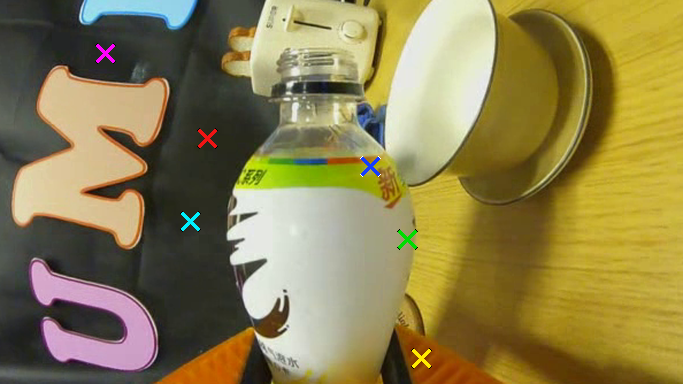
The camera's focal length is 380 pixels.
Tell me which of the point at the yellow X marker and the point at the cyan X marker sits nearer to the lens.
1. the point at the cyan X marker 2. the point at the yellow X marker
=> 2
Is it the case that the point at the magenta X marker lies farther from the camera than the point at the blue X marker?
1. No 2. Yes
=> 2
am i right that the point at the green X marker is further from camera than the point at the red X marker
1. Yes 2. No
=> 2
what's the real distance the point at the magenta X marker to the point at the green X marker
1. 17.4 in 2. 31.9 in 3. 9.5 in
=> 2
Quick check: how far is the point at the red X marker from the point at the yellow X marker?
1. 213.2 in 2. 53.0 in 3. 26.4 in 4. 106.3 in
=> 3
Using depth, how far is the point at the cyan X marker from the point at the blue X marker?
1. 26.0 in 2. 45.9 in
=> 1
